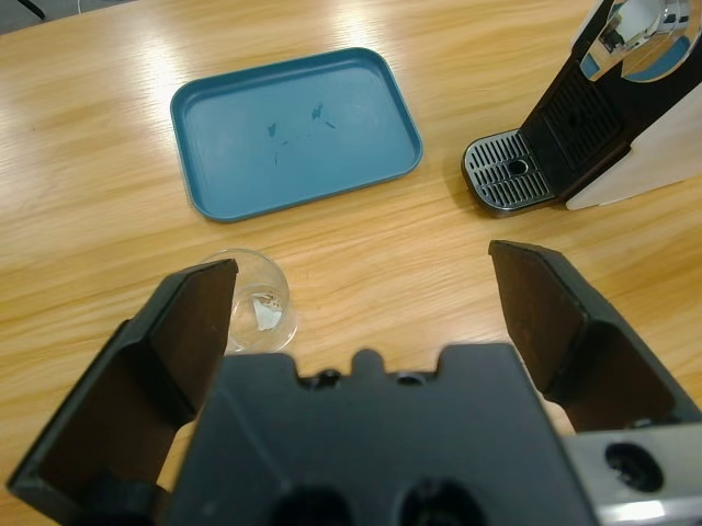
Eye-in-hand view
The distance between the lens and the tabletop at (88, 186) is 318 millimetres.
As for the coffee machine at (648, 119) and the teal tray at (295, 128), the farther away is the teal tray.
Width-wise, the teal tray at (295, 128) comes in at 241 millimetres.
